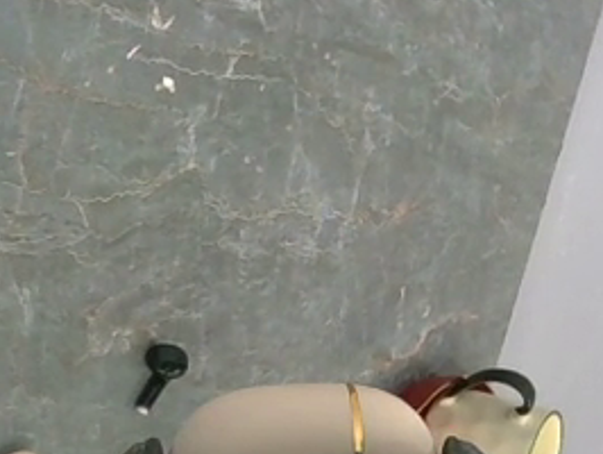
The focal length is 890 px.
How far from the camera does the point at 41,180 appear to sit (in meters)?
0.318

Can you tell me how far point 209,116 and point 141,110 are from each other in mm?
41

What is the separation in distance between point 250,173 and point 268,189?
1.7 centimetres

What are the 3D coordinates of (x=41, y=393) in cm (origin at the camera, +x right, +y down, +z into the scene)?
(-9.8, 6.3, 33.2)

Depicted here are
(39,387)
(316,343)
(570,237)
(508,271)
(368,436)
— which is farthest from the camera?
(570,237)

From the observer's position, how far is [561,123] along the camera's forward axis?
78.6 centimetres

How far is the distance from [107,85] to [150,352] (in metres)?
0.113

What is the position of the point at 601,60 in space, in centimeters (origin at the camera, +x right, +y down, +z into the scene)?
(28.0, -15.3, 85.1)

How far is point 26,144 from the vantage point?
0.310m

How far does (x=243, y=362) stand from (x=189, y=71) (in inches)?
5.81

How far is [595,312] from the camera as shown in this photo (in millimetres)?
790

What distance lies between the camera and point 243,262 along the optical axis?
0.428 meters

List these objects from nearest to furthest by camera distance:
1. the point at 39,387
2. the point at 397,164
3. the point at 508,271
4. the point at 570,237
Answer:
1. the point at 39,387
2. the point at 397,164
3. the point at 508,271
4. the point at 570,237

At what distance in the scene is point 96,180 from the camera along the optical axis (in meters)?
0.340

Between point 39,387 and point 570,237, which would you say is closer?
point 39,387

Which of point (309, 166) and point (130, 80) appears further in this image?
point (309, 166)

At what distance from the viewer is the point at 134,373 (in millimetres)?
374

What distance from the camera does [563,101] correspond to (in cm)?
77.9

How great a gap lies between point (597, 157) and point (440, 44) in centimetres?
32.8

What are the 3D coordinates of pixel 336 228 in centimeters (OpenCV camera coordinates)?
(1.9, 0.2, 49.6)

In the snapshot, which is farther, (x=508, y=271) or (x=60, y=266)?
(x=508, y=271)

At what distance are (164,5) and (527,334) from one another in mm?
556

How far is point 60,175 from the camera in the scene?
1.065 ft
